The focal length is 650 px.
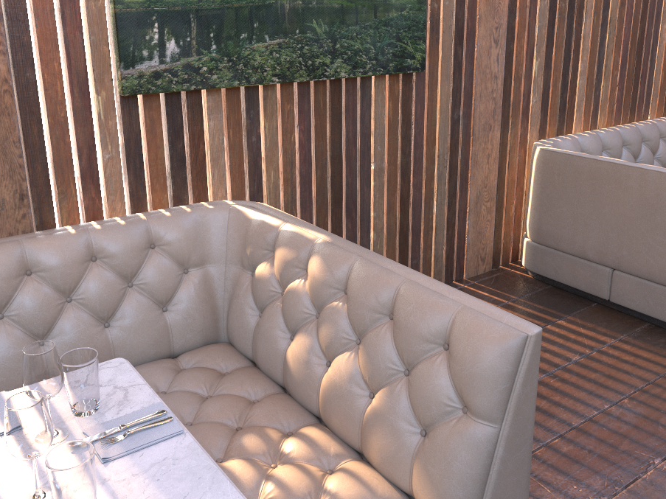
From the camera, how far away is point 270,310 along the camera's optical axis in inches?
101

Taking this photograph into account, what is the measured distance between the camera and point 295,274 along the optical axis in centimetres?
247

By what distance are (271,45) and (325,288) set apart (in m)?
1.24

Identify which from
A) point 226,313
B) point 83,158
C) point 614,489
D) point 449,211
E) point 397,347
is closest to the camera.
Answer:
point 397,347

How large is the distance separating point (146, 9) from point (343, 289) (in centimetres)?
136

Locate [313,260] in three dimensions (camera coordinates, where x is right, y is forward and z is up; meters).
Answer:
(-0.07, 2.37, -0.04)

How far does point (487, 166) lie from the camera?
4069mm

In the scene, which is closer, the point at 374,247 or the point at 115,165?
the point at 115,165

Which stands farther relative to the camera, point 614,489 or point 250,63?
point 250,63

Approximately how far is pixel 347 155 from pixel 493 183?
120 centimetres

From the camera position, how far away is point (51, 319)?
8.06 feet

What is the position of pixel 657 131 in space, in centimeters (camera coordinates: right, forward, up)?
(237, 473, 86)

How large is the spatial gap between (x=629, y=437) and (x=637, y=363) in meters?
0.65

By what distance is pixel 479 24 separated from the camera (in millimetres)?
3687

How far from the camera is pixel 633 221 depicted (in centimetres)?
354

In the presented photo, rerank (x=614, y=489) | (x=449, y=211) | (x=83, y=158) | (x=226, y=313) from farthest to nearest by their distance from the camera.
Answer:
1. (x=449, y=211)
2. (x=226, y=313)
3. (x=83, y=158)
4. (x=614, y=489)

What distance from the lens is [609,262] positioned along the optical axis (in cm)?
373

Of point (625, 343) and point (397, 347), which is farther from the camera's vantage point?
point (625, 343)

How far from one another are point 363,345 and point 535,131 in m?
2.69

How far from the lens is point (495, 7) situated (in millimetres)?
3726

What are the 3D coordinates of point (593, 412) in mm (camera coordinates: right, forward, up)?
(1116, 2867, -696)

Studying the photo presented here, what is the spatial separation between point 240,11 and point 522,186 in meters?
2.37

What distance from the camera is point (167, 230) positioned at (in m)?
2.70
